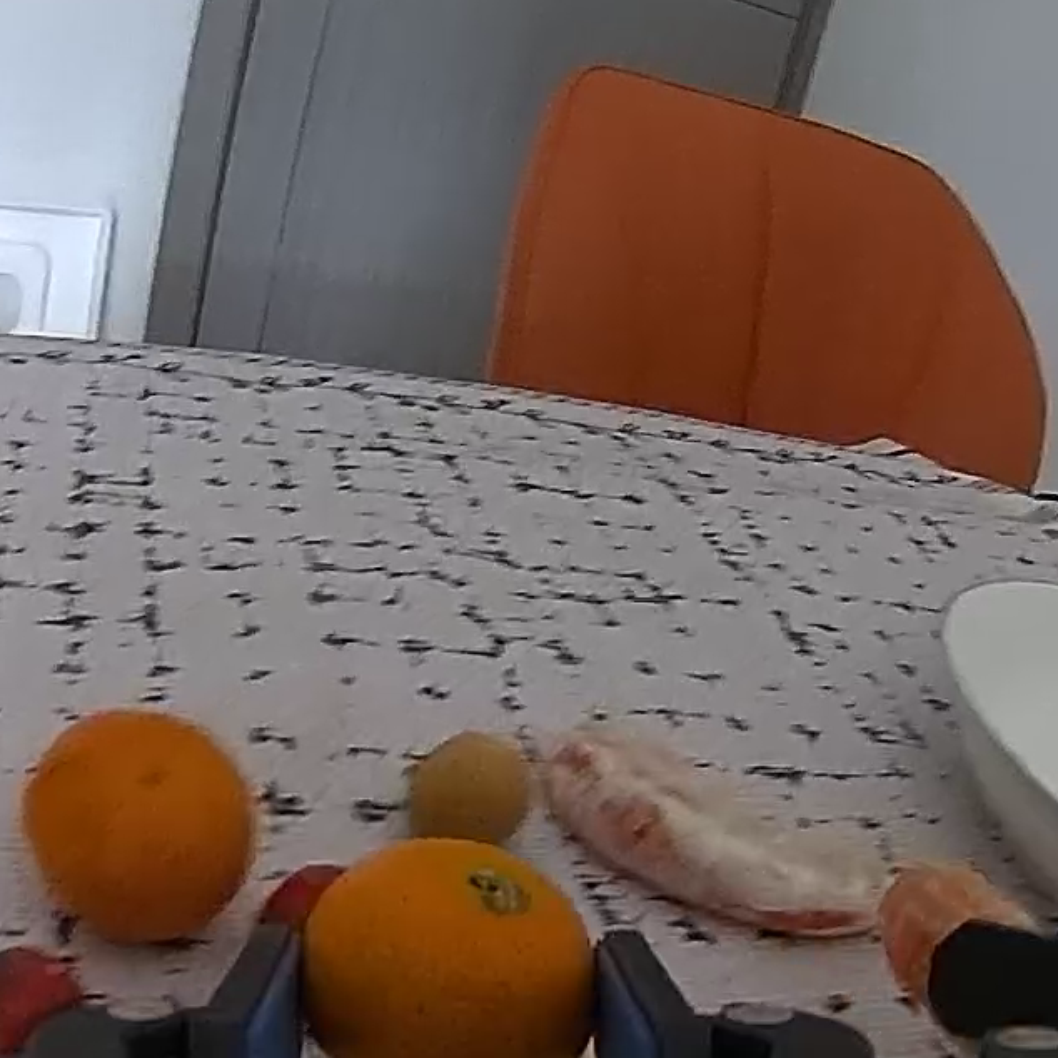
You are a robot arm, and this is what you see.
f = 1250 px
**Question:** If things can only be pushed leftward in the camera's view, which of the whole orange located at (137, 818) or the yellow-green fruit located at (471, 788) should be pushed to widen the gap between them?
**Answer:** the whole orange

**Question:** If the whole orange located at (137, 818) were nudged slightly leftward in the image, would it get farther sideways from the yellow-green fruit located at (471, 788)?
**Answer:** yes

